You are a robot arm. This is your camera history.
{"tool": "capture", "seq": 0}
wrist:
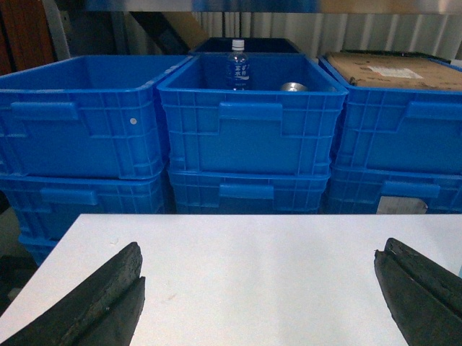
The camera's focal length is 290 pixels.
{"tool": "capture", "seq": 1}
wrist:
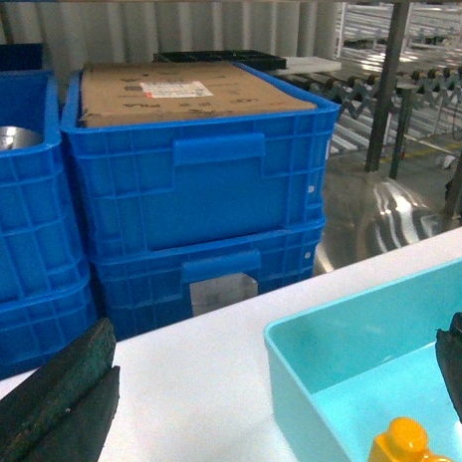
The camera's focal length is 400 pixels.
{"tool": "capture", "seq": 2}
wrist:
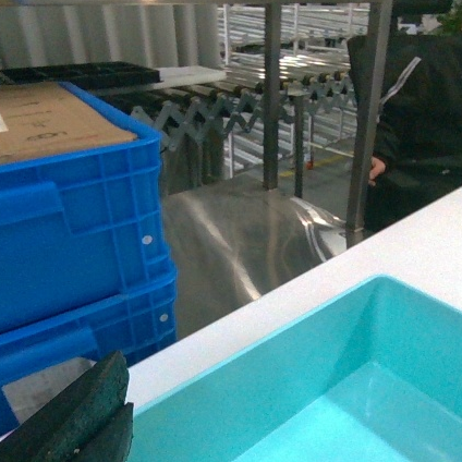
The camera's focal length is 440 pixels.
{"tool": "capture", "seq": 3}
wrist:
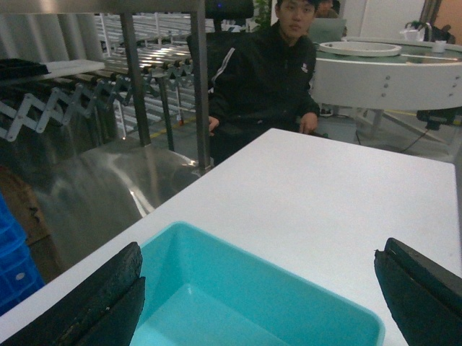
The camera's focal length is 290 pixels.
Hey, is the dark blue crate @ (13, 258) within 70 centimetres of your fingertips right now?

Yes.

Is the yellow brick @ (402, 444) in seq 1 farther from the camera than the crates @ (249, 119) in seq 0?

No.

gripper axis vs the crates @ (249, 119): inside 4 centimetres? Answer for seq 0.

No.

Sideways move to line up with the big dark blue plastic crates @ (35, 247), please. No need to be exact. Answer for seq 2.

Left: 22 centimetres.

